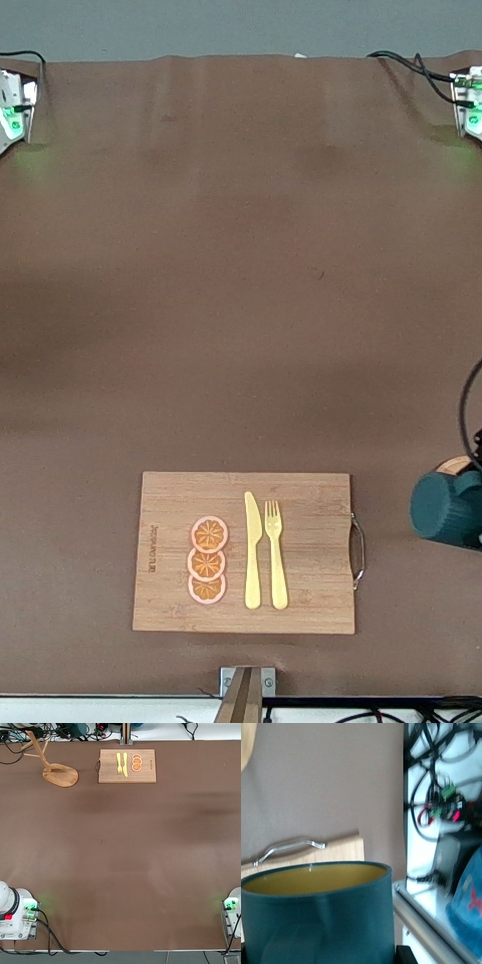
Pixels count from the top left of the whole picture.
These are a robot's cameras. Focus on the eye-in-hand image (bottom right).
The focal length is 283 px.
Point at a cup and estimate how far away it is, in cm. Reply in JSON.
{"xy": [317, 949], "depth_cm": 10.2}
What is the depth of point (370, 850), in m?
0.499
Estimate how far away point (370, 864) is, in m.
0.164
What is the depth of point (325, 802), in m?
0.430
